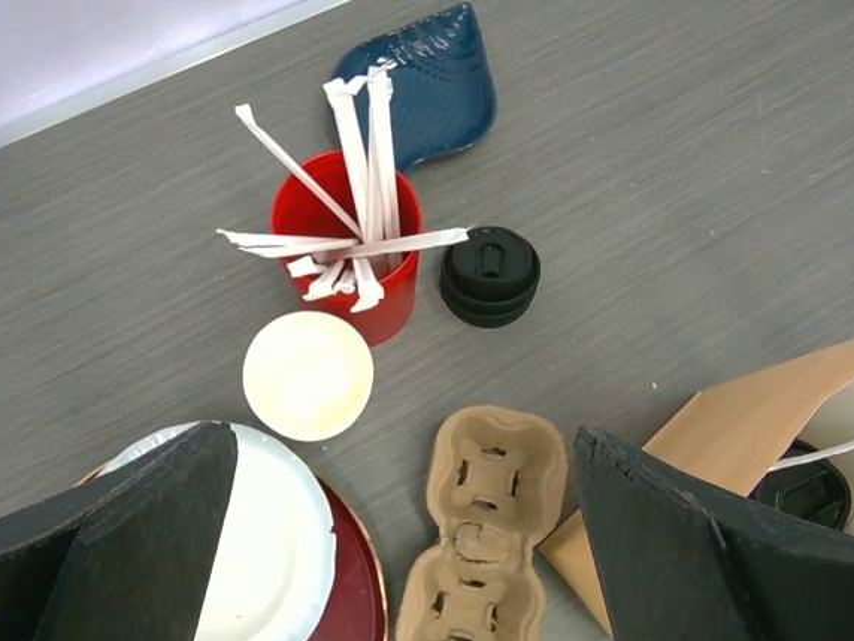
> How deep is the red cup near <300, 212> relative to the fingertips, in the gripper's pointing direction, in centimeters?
Roughly 28.5 cm ahead of the tips.
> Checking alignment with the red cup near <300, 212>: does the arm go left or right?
Left, no doubt.
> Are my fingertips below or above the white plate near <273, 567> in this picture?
In the picture, the fingertips are above the white plate near <273, 567>.
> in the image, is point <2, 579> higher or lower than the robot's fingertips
In the image, point <2, 579> appears lower than the robot's fingertips.
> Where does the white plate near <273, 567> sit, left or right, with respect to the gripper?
I'd say left.
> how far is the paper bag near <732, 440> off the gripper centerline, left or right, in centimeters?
18.9 cm to the right or so.
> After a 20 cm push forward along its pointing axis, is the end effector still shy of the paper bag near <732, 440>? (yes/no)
no
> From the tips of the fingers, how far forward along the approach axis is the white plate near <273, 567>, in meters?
About 0.093 m, forward only.
